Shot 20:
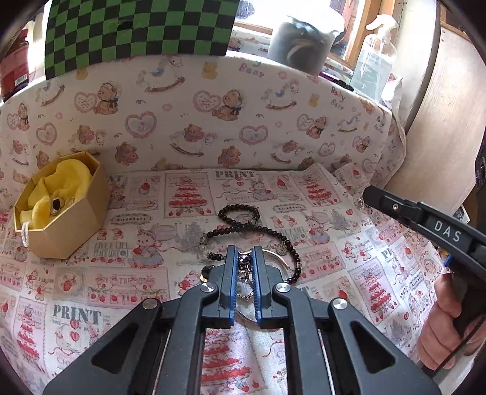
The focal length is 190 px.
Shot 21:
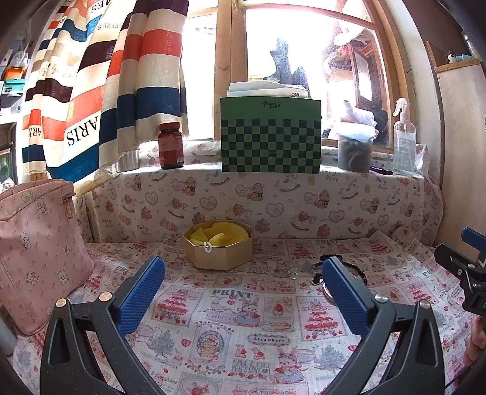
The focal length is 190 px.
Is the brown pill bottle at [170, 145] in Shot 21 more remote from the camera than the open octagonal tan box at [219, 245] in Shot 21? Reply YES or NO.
YES

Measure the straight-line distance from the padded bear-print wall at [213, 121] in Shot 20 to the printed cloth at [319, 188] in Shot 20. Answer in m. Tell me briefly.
Around 0.175 meters.

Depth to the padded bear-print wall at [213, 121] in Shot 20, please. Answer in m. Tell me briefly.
It's roughly 0.190 meters from the lens.

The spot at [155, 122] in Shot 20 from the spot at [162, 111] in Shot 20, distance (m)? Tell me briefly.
It comes to 0.015 meters.

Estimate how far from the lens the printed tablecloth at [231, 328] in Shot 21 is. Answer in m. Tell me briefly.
The camera is 0.167 meters from the printed tablecloth at [231, 328] in Shot 21.

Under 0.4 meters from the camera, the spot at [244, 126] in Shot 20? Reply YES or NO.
YES

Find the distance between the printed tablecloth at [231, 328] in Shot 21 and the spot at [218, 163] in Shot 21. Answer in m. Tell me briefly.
The distance is about 0.335 meters.

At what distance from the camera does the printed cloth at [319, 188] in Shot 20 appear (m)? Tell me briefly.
I'd estimate 0.257 meters.

